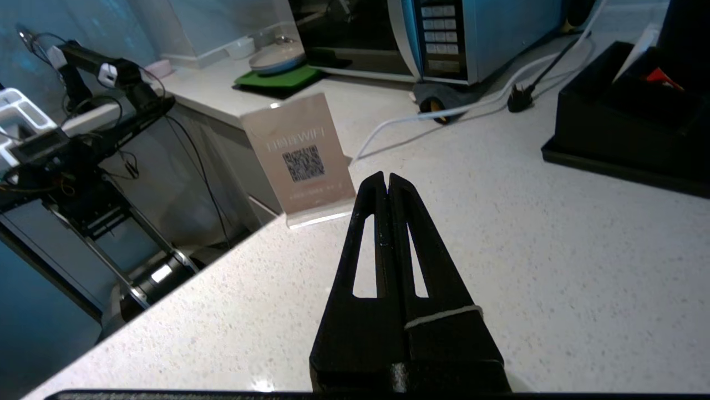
The spot at pixel (478,259) lies at roughly 14.5 inches from the camera.
Of the spot at pixel (246,178) and the spot at pixel (699,209), the shallower in depth is the spot at pixel (699,209).
The spot at pixel (69,380) and the spot at pixel (246,178) are 36.2 inches apart.
The camera is separated from the spot at pixel (499,261) by 14.2 inches.
